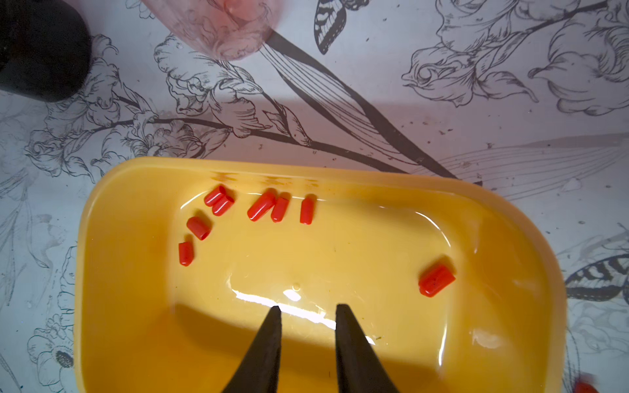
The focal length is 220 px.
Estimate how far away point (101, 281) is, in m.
0.14
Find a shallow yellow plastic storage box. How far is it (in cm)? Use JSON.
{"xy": [169, 321], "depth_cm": 19.1}
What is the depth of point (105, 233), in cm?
14.0
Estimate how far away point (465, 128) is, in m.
0.15
